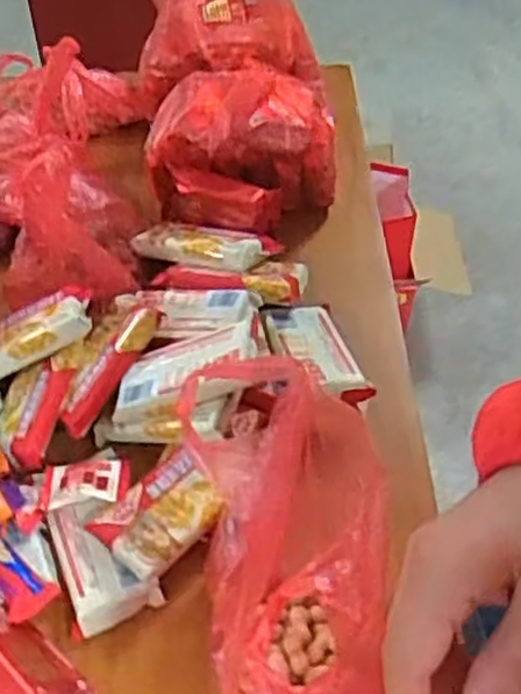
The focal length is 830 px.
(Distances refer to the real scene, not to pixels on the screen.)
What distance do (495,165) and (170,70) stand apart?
5.262ft

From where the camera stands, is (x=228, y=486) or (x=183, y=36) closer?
(x=228, y=486)

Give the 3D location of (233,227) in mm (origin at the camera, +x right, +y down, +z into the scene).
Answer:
(-28, -123, 838)

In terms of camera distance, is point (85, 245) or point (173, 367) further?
point (85, 245)

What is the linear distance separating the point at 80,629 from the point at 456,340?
1317 millimetres

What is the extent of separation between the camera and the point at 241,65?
866mm

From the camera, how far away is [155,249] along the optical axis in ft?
2.72

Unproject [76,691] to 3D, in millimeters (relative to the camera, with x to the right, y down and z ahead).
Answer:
(-128, 237, 575)

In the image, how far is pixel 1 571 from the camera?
2.011 feet

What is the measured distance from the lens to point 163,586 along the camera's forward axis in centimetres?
64.2

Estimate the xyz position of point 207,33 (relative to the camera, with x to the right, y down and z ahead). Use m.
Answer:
(-0.061, -0.360, 0.926)

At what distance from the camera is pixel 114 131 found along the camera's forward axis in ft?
3.33

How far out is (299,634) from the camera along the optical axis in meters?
0.61

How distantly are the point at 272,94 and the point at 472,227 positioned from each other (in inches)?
58.36

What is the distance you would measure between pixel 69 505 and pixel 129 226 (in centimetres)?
32.8

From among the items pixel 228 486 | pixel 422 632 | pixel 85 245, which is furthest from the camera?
pixel 85 245

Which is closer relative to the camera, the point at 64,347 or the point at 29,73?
the point at 64,347

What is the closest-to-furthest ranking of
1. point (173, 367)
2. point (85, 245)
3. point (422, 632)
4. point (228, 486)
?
point (422, 632), point (228, 486), point (173, 367), point (85, 245)

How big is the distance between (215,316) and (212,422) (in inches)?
4.60

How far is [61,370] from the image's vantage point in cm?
72.5

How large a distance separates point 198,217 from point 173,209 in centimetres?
3.7

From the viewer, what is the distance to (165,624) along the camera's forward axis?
637mm

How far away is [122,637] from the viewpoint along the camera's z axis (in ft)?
2.07
